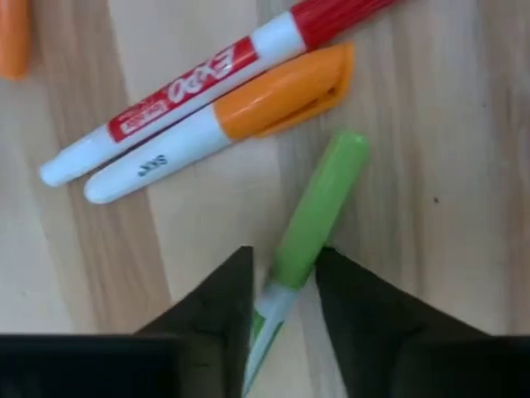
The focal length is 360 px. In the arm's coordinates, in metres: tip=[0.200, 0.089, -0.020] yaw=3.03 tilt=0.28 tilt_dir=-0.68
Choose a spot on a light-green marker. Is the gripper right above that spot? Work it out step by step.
Light-green marker: at (311, 221)
Where the gripper would land: (289, 264)
Error right in the image ≈ 0.007 m
Error up in the image ≈ 0.017 m
Image right, in the arm's axes = (cos(yaw), sin(yaw)) = (cos(3.03), sin(3.03)) = (-0.994, 0.111)
Image up, in the arm's axes = (-sin(yaw), cos(yaw)) = (-0.111, -0.994)
Move = error right * image right + error up * image up = 0.007 * (-0.994, 0.111) + 0.017 * (-0.111, -0.994) = (-0.009, -0.016) m
Target = tip + move = (0.200, 0.089) + (-0.009, -0.016) = (0.191, 0.073) m
Length of the move = sqrt((-0.009)^2 + (-0.016)^2) = 0.018 m
Lined up (within 0.02 m)? 0.018 < 0.02, so yes
